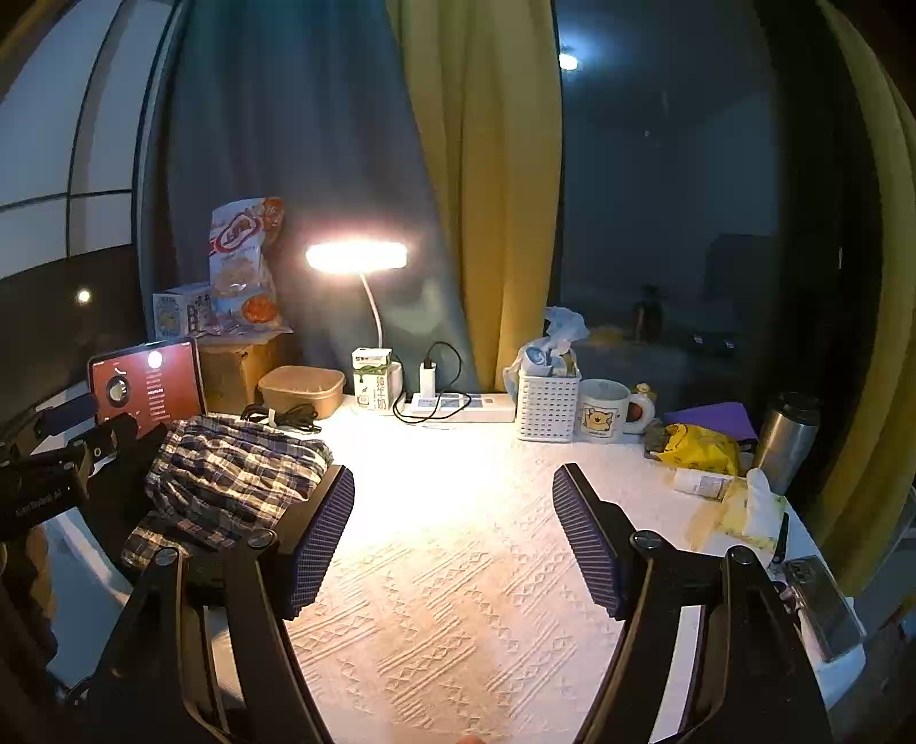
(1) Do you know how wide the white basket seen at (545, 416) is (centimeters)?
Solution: I'd say 9.5 centimeters.
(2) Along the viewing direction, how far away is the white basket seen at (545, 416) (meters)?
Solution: 0.542 meters, roughly.
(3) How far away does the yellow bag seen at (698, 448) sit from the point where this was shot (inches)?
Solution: 16.2 inches from the camera.
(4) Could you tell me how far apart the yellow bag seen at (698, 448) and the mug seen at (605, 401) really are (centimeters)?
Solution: About 16.9 centimeters, straight-line.
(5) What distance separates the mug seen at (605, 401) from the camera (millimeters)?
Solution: Estimated at 521 millimeters.
